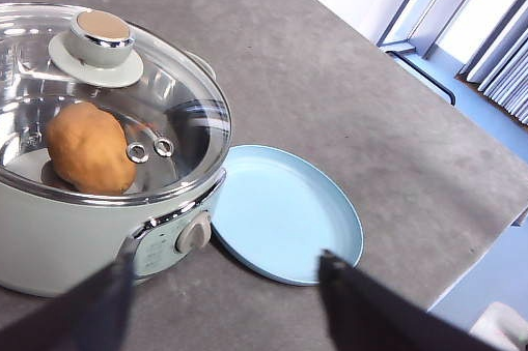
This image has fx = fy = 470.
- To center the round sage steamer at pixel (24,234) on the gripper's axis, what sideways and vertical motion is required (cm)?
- left by 13.5cm, down by 7.7cm
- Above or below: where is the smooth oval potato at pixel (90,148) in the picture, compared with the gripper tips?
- above
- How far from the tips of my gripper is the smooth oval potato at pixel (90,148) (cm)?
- about 27.6cm
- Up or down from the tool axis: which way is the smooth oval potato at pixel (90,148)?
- down
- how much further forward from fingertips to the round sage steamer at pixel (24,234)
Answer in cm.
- about 16.4cm
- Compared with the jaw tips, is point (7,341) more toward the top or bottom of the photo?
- bottom
